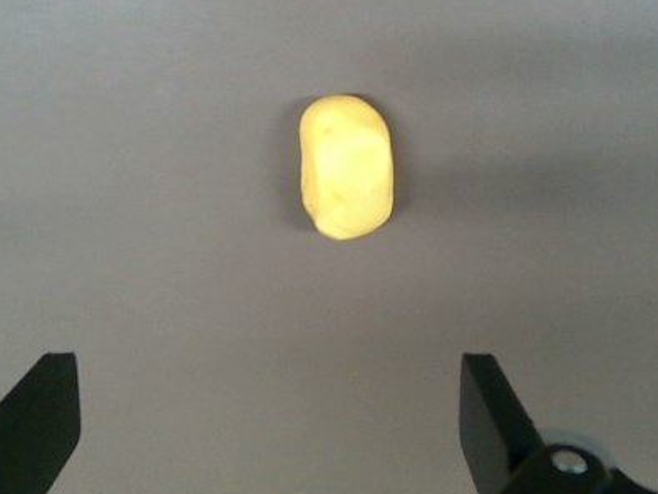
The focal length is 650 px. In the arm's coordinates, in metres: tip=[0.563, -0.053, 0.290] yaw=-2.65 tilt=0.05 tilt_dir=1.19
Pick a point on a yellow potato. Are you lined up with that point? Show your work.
Yellow potato: pixel (345, 143)
Where the gripper would land: (309, 207)
Error right in the image ≈ 0.023 m
Error up in the image ≈ 0.040 m
Image right, in the arm's axes = (cos(yaw), sin(yaw)) = (cos(-2.65), sin(-2.65)) = (-0.882, -0.472)
Image up, in the arm's axes = (-sin(yaw), cos(yaw)) = (0.472, -0.882)
Move = error right × image right + error up × image up = 0.023 × (-0.882, -0.472) + 0.040 × (0.472, -0.882) = (-0.001, -0.046) m
Goal = tip + move = (0.563, -0.053) + (-0.001, -0.046) = (0.562, -0.099) m
Length of the move = √((-0.001)² + (-0.046)²) = 0.046 m
Lined up (within 0.02 m)? 0.046 ≥ 0.02, so no
